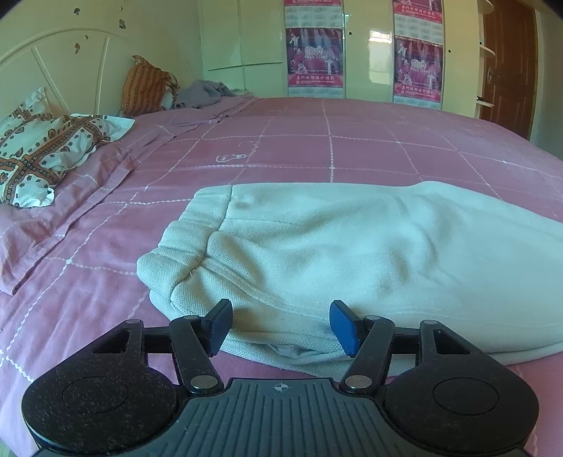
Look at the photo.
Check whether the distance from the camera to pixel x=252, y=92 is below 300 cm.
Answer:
yep
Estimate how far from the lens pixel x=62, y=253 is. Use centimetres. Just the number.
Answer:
25.1
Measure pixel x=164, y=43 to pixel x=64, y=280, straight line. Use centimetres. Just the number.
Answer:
136.4
